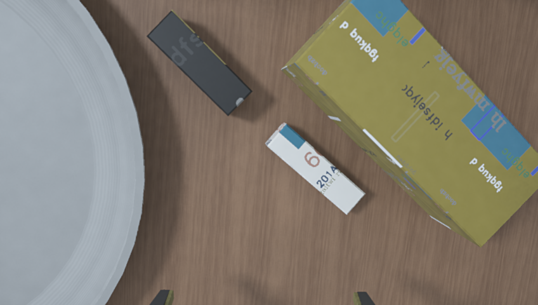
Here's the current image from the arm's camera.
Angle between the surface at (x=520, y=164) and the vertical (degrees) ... 90
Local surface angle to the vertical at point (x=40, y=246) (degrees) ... 90
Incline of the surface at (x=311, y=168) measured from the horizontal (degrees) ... 0
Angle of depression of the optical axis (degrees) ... 80
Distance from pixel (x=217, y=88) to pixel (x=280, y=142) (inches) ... 1.6
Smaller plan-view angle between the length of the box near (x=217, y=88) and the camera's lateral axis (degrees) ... 45
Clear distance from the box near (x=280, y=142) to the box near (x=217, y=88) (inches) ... 0.9
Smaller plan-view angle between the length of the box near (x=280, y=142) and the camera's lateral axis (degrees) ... 41
